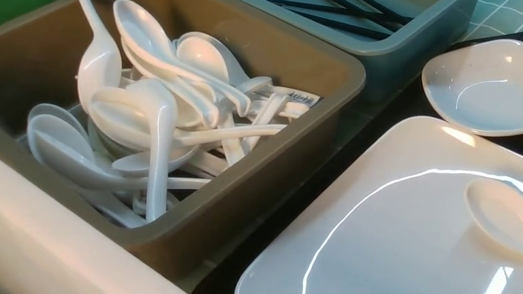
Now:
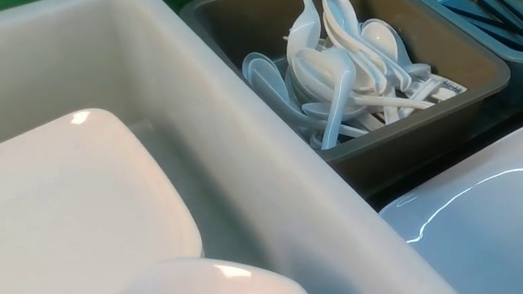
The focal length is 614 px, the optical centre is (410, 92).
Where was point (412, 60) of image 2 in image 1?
[248, 74]
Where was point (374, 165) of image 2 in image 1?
[224, 216]
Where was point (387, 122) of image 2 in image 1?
[230, 161]
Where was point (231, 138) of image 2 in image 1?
[6, 243]
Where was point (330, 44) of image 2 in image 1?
[138, 75]
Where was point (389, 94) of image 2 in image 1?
[226, 123]
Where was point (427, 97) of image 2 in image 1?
[274, 117]
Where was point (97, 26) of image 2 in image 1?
out of view
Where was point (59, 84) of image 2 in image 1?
out of view
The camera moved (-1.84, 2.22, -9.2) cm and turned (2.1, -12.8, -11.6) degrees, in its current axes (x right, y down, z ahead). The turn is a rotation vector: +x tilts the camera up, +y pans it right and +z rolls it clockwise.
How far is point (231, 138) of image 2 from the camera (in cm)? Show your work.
In image 1: (6, 243)
Lens distortion: small
With the camera's turn undone = (6, 243) rotated by (-2.1, 12.8, 11.6) degrees = (156, 186)
Shift in x = 156 - 231 = -75 px
Pixels from centre = 156 - 410 = -254 px
Depth = (focal length * move right - pixels from centre * move ahead) / shift = (614 * (-1.84) - (-254) * (-9.2)) / (-75) = (-1129.76 - 2336.8) / (-75) = -3466.56 / (-75) = 46.2 cm
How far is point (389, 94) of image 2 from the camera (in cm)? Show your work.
In image 1: (226, 123)
Lens distortion: small
With the camera's turn undone = (226, 123) rotated by (-2.1, 12.8, 11.6) degrees = (363, 121)
Shift in y = 121 - 94 = 27 px
Pixels from centre = 121 - 92 = 29 px
Depth = (focal length * move down - pixels from centre * move ahead) / shift = (614 * 2.22 - 29 * (-9.2)) / 27 = (1363.08 - (-266.8)) / 27 = 1629.88 / 27 = 60.4 cm
